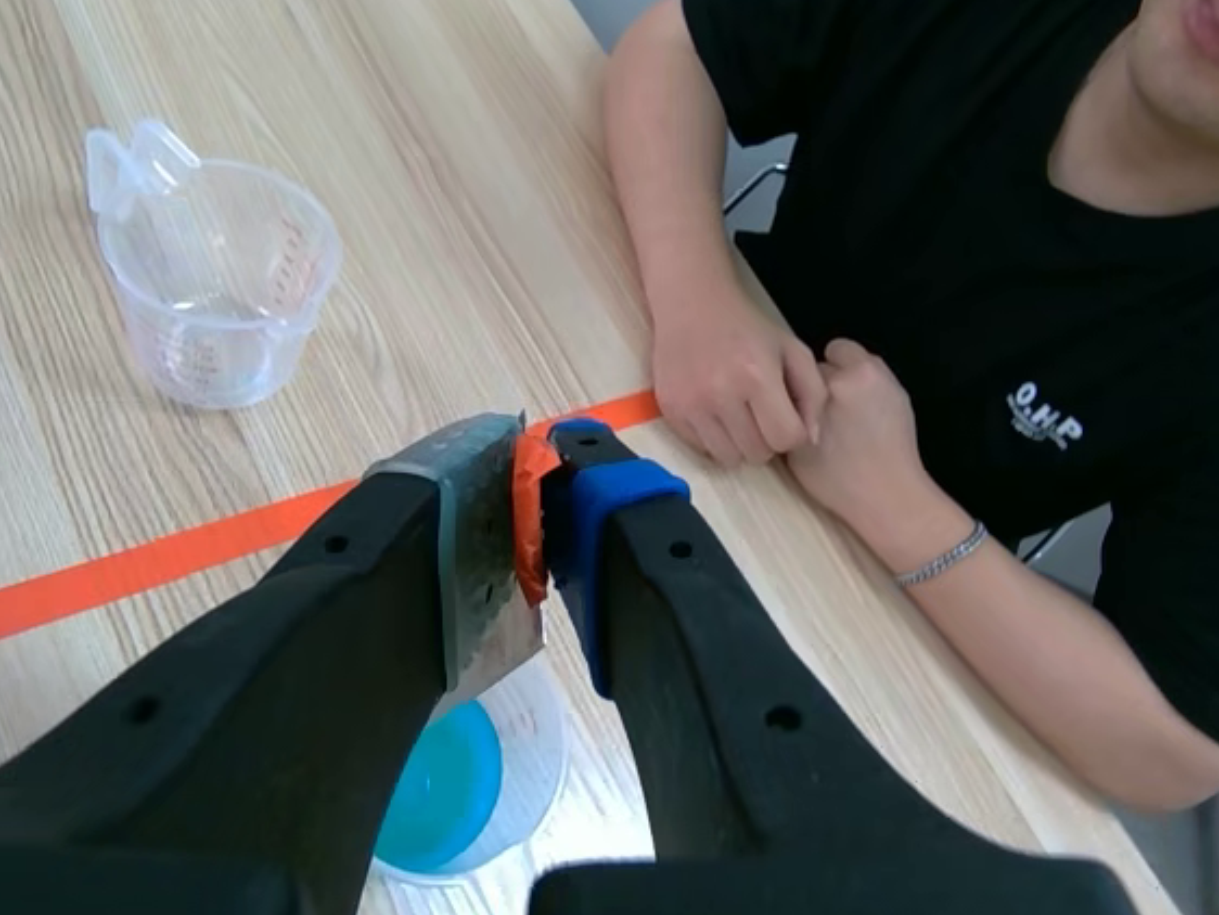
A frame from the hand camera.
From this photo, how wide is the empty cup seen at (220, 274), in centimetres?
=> 9.1 centimetres wide.
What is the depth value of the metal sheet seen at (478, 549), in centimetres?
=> I'd say 11.3 centimetres.
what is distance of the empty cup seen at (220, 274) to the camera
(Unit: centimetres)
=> It's about 42.1 centimetres away.
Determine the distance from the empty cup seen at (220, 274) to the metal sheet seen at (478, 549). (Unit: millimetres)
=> ~368 millimetres
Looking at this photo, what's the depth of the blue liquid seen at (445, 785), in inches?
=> The camera is 13.9 inches from the blue liquid seen at (445, 785).
